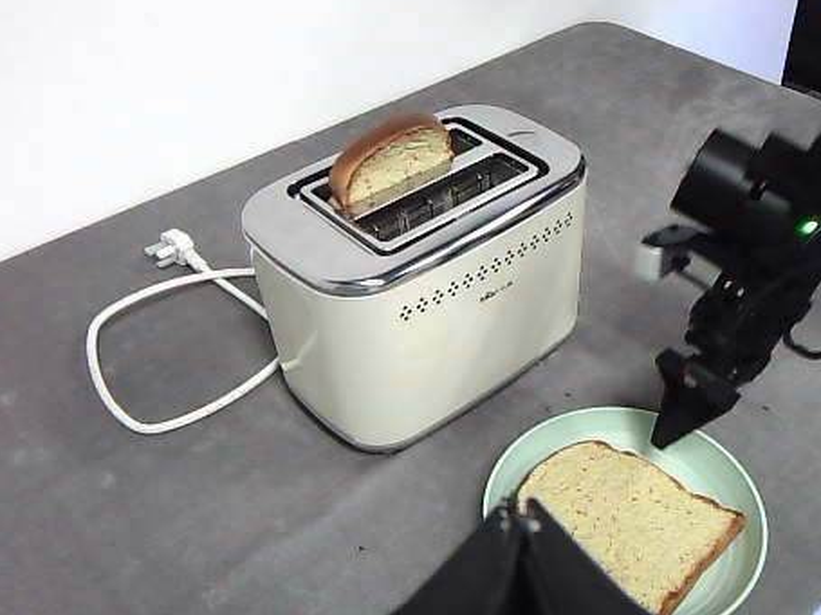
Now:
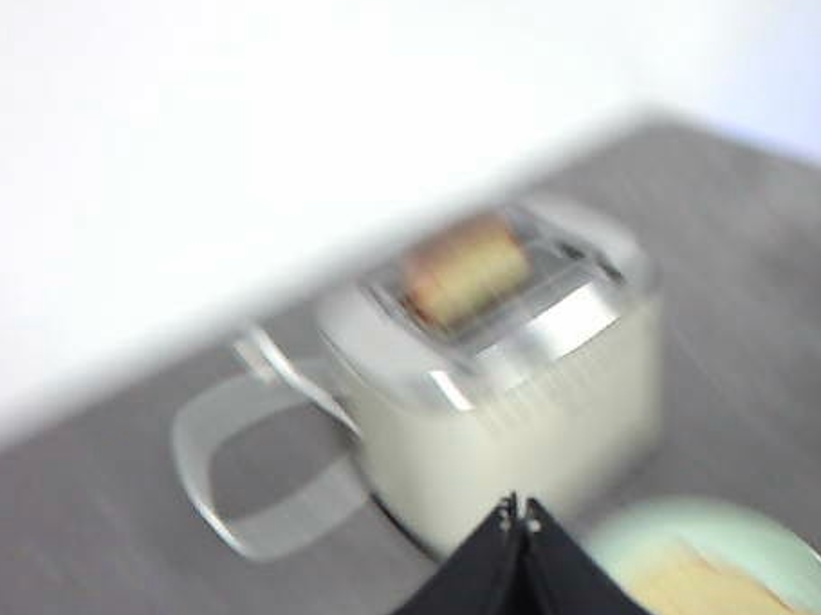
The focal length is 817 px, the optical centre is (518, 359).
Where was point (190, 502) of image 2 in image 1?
[94, 393]
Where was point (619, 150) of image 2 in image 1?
[554, 49]
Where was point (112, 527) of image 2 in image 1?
[10, 417]
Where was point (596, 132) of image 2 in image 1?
[530, 28]
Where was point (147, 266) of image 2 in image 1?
[42, 142]
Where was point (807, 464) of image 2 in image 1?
hidden
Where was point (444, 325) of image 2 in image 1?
[366, 214]
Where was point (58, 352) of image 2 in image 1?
out of view
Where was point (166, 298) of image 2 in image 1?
[65, 179]
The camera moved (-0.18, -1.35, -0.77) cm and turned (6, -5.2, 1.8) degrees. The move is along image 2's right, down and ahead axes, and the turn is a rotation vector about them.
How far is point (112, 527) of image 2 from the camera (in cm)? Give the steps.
Match in image 1: (10, 417)
Lens distortion: small
Corrected for the turn = (10, 417) rotated by (-6, 5.2, -1.8) degrees = (105, 513)
Parallax in y = 513 - 527 = -14 px
Pixels from centre = 513 - 359 = 154 px
Depth = (focal length × move down - pixels from centre × move ahead) / parallax = (817 × (-1.35) - 154 × (-0.77)) / (-14) = (-1102.95 - (-118.58)) / (-14) = -984.37 / (-14) = 70.3 cm
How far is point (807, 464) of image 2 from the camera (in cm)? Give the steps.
Match in image 1: hidden, so can't triangulate
Depth by eye ≈ 70.1 cm
